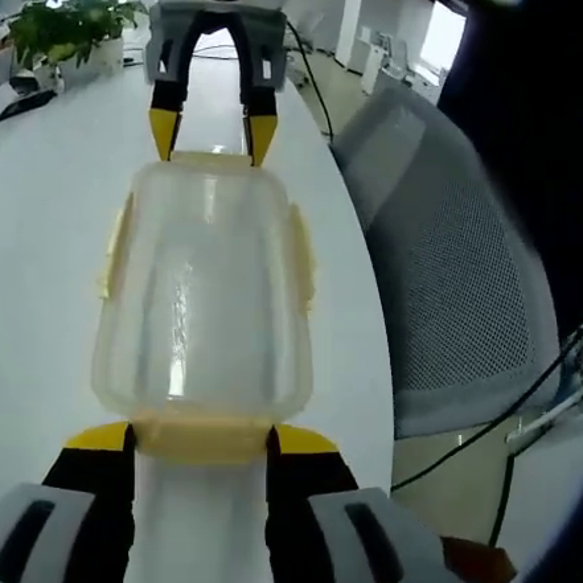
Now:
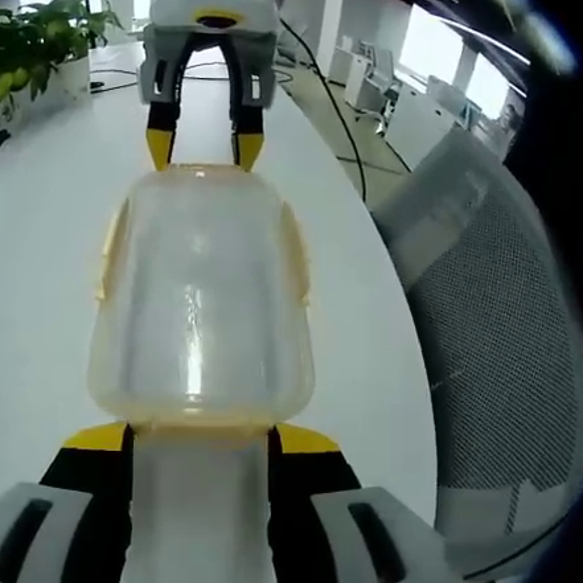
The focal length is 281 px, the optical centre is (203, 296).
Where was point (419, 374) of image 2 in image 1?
[354, 232]
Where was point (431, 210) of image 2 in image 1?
[370, 137]
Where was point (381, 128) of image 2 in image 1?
hidden
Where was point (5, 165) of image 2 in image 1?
[57, 113]
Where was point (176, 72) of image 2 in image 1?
[183, 51]
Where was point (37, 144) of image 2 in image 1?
[82, 100]
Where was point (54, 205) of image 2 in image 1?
[101, 132]
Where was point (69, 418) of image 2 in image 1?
[103, 228]
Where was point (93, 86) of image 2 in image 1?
[125, 61]
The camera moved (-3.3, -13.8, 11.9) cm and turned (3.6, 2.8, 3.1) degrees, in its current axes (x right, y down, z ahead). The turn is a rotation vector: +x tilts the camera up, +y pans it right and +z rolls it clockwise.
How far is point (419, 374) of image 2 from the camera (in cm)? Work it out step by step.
Match in image 1: (354, 232)
Lens distortion: too large to triangulate
Depth by eye ≈ 19.0 cm
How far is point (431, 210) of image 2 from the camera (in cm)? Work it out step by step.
Match in image 1: (370, 137)
Lens distortion: too large to triangulate
Depth by eye ≈ 22.6 cm
